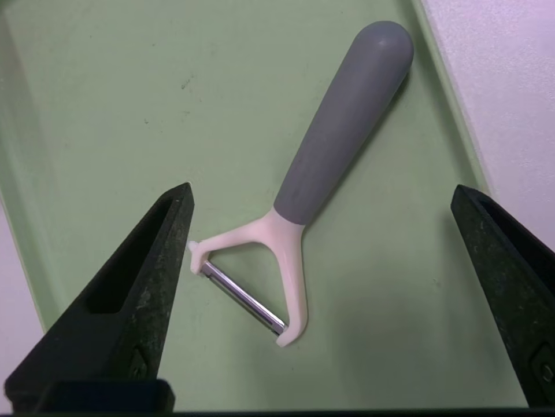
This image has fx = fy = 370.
<question>Tell me how far into the scene point (269,293) sits, measured from the camera. (in cm) Number only.</question>
<answer>18.2</answer>
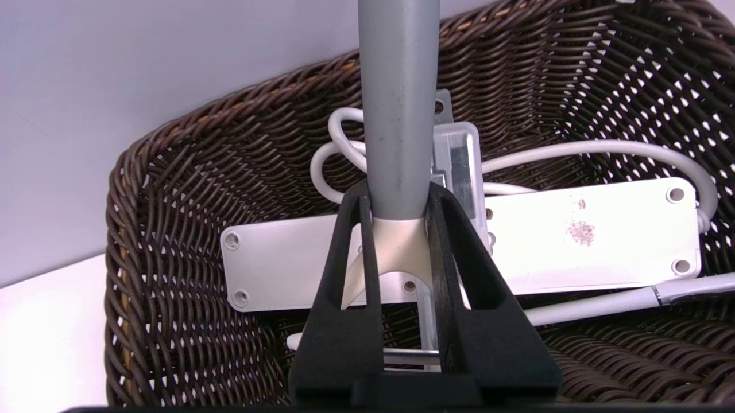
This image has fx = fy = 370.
<question>Tell me how far into the scene point (606,225) sits, measured from the camera. (in cm) Number only.</question>
<answer>17.3</answer>
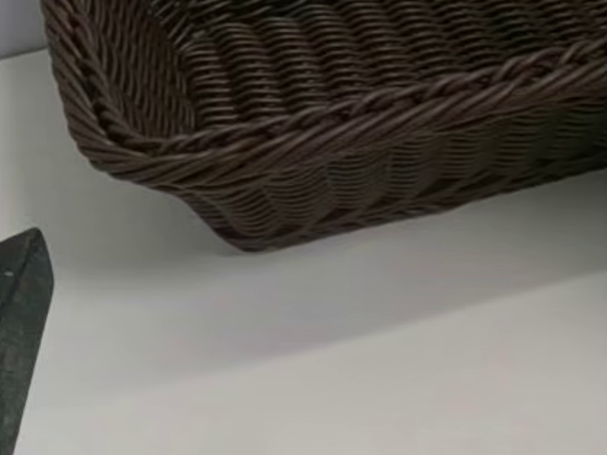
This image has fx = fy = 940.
<question>Tell me how far into the scene point (35,170) sits, measured from the camera. (in cm) Number only.</question>
<answer>43.0</answer>
